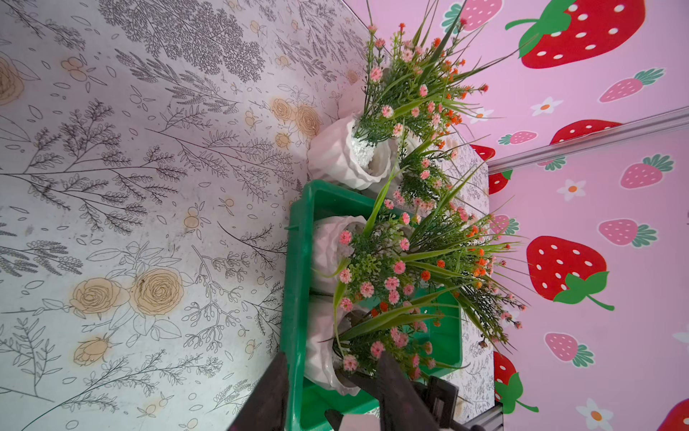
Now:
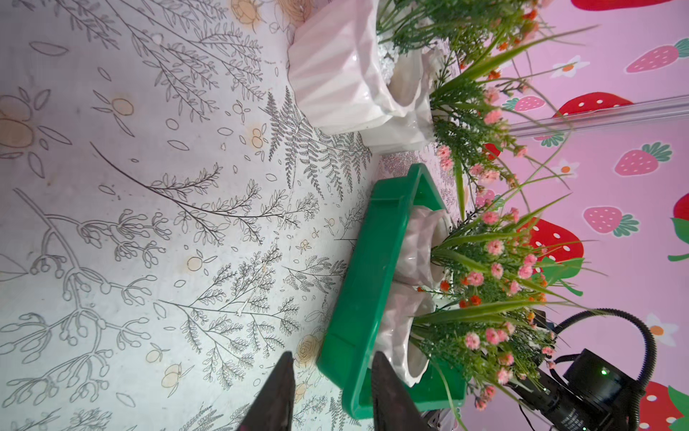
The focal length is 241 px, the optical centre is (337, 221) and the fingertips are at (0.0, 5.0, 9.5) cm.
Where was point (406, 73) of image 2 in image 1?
[381, 153]
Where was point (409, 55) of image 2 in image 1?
[380, 144]
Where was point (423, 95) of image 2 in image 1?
[393, 164]
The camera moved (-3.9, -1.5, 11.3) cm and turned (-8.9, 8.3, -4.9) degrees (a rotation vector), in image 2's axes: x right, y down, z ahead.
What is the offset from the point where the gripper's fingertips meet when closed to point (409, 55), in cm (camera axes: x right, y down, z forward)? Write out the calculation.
Match in image 1: (380, 144)
Lens distortion: small
With the camera's turn undone = (380, 144) rotated by (8.9, -8.3, 4.9) degrees = (355, 105)
Shift in x = 355 − 409 = -54 px
Pixels from centre = 355 − 337 = 18 px
Depth = (focal length × move right − pixels from centre × move ahead) ÷ shift = (241 × (-3.9) − 18 × 11.3) ÷ (-54) = (-939.9 − 203.4) ÷ (-54) = -1143.3 ÷ (-54) = 21.2 cm
Right of the camera ≈ 6.3 cm
Down from the camera ≈ -13.8 cm
From the fingertips = (right, down, depth) − fingertips = (6.3, -13.8, 21.2) − (0.0, 5.0, 9.5) = (6.3, -18.8, 11.7) cm
Would the fingertips close on that exact spot? no
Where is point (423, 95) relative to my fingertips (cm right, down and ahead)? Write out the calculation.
Match in image 1: (393, 164)
Lens distortion: small
With the camera's turn undone = (393, 164) rotated by (8.9, -8.3, 4.9) degrees = (365, 128)
Shift in x = 365 − 423 = -58 px
Pixels from centre = 365 − 337 = 28 px
Depth = (focal length × move right − pixels from centre × move ahead) ÷ shift = (241 × (-3.9) − 28 × 11.3) ÷ (-58) = (-939.9 − 316.4) ÷ (-58) = -1256.3 ÷ (-58) = 21.7 cm
Right of the camera ≈ 7.8 cm
Down from the camera ≈ -10.7 cm
From the fingertips = (right, down, depth) − fingertips = (7.8, -10.7, 21.7) − (0.0, 5.0, 9.5) = (7.8, -15.7, 12.2) cm
Would the fingertips close on that exact spot? no
